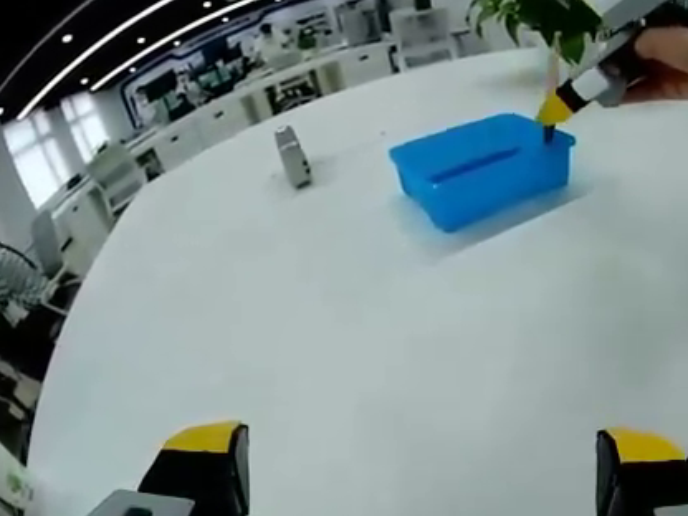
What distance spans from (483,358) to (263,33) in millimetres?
5643

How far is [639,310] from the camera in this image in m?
0.175

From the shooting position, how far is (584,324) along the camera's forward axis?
0.616 ft

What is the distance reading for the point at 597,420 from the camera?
0.457 ft

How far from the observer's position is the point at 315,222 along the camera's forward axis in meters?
0.407

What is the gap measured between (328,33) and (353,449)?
18.411 feet

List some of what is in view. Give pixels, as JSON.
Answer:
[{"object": "blue container", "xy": [480, 166]}]

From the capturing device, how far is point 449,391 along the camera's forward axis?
195 millimetres

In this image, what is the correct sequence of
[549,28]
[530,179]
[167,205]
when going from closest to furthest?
[530,179]
[549,28]
[167,205]

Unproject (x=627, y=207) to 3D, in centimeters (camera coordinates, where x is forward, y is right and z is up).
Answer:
(25.0, 26.6, 5.1)

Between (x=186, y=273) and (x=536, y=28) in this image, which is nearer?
(x=186, y=273)

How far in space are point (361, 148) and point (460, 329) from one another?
40.1cm

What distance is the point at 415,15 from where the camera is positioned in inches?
91.29

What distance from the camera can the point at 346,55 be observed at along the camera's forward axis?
7.732 feet

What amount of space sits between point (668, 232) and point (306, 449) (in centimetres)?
34.3

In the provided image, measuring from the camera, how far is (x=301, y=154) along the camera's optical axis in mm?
475

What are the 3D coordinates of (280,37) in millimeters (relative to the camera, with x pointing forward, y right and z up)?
(4500, -1154, 3287)

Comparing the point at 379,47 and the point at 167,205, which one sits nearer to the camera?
the point at 167,205
